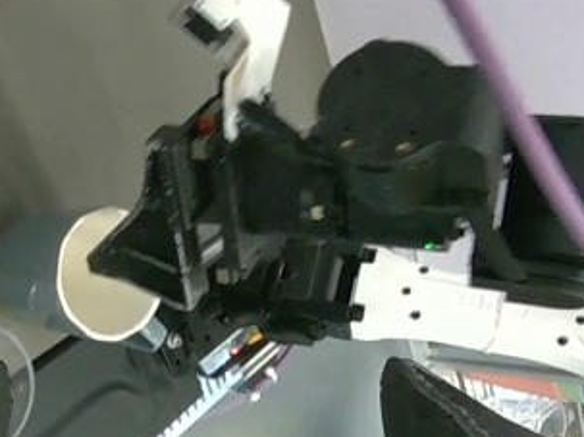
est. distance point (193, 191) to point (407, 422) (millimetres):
264
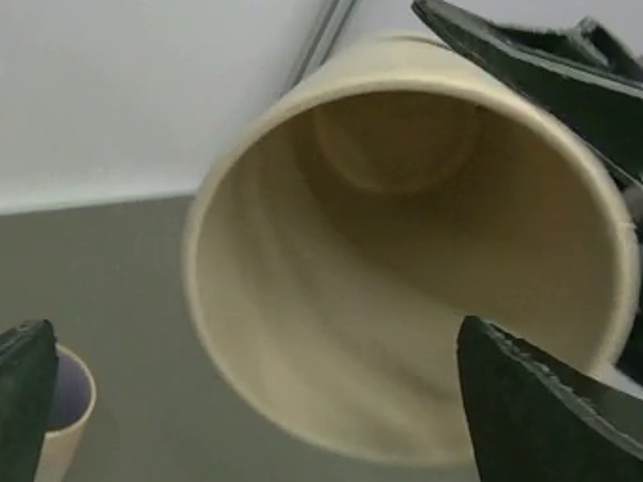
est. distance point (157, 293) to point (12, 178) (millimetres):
211
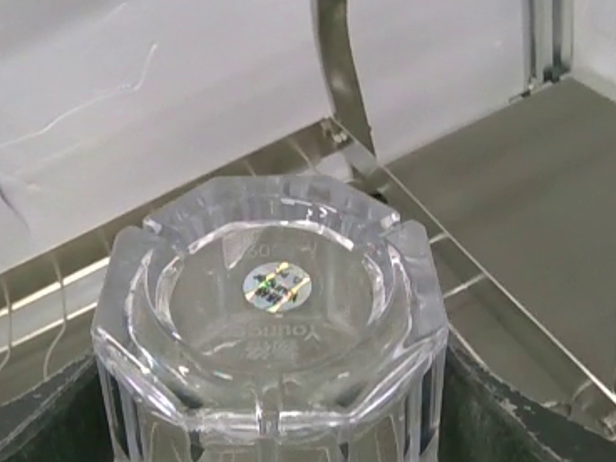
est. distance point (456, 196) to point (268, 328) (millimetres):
376
